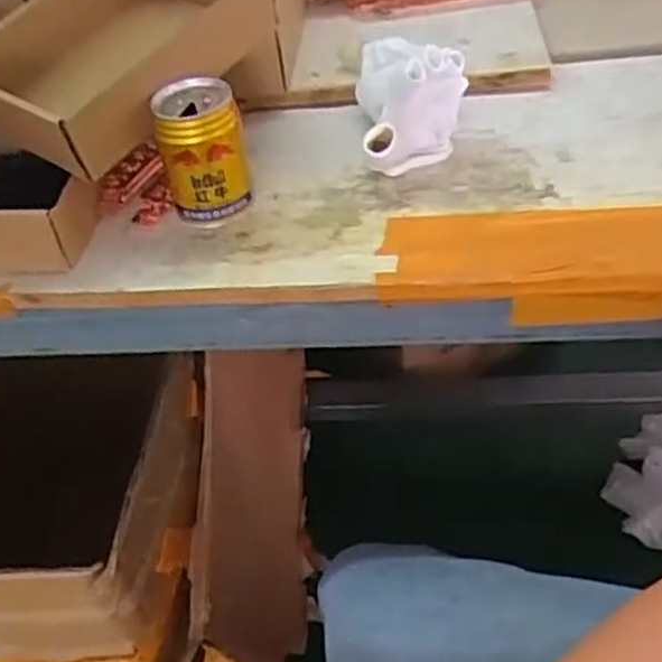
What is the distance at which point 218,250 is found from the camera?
22.63 inches

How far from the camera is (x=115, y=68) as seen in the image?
0.649m

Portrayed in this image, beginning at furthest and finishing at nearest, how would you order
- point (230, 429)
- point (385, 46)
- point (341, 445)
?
point (341, 445) → point (230, 429) → point (385, 46)

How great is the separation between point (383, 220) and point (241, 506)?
1.922 feet

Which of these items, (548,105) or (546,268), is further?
(548,105)

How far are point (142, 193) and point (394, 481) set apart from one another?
0.732m

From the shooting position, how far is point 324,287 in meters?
0.543

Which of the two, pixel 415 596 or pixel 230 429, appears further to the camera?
pixel 230 429

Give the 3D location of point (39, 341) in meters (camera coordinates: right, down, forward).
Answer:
(-0.230, 0.008, 0.599)

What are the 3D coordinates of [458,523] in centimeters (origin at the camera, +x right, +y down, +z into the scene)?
(20.0, 30.2, 120.9)

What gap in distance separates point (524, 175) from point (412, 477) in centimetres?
69.9

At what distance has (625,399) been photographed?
1107 millimetres

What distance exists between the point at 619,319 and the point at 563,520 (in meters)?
0.584

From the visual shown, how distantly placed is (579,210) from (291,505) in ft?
2.193

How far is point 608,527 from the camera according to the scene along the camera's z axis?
1.043 meters

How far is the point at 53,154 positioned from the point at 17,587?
381mm

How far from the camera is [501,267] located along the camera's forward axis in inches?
20.89

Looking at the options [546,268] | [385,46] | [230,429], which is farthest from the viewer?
[230,429]

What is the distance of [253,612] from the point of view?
99.2cm

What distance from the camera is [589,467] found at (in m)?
1.175

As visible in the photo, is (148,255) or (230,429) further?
(230,429)

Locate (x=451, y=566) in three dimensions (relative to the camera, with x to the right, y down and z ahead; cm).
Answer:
(8.8, 17.2, 56.2)

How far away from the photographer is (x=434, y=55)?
582mm
